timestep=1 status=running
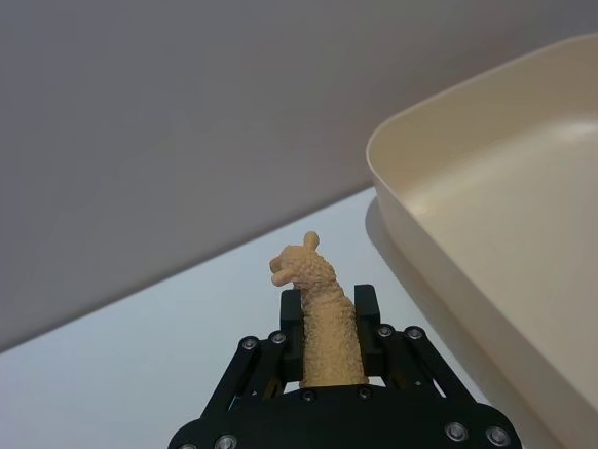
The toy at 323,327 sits 15.9 cm from the camera.
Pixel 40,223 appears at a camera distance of 28.2 cm.
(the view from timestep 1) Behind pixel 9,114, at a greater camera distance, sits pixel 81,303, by 10.4 cm.
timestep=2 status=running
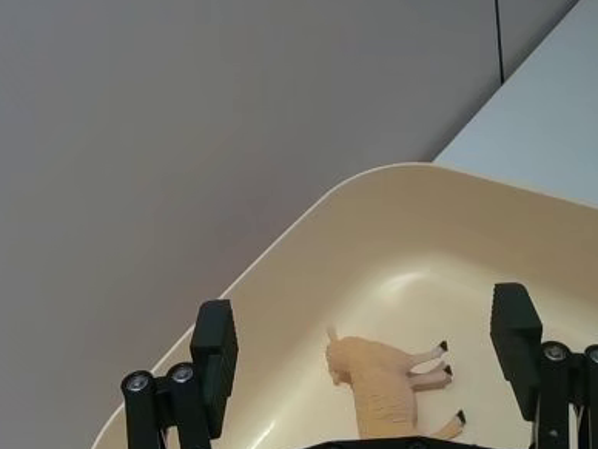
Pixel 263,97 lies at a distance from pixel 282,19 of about 4.1 cm.
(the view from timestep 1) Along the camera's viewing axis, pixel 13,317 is 32.2 cm out.
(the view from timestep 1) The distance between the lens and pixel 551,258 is 27.2 cm.
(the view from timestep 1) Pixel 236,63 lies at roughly 26.4 cm from the camera.
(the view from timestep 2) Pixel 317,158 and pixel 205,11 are 12.2 cm apart.
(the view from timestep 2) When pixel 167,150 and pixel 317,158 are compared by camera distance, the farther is pixel 317,158.
